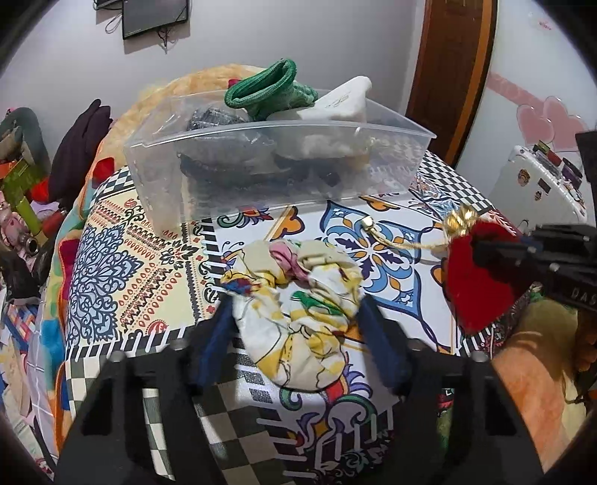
The spot at pixel (349, 209) sits 19.7 centimetres from the camera.
The spot at pixel (188, 154) sits 12.2 centimetres from the camera.
The spot at pixel (381, 131) sits 15.7 centimetres from the camera.
The spot at pixel (199, 174) sits 13.6 centimetres from the camera.
The spot at pixel (257, 184) sits 16.1 centimetres from the camera.
The spot at pixel (320, 123) sits 13.8 centimetres from the camera.
The spot at pixel (177, 83) lies at roughly 51.2 centimetres from the camera.
